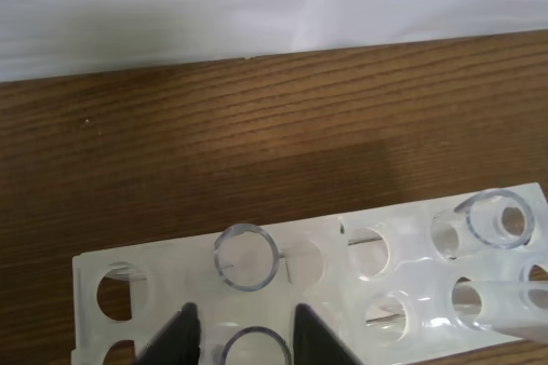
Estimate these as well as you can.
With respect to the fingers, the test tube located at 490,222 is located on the right.
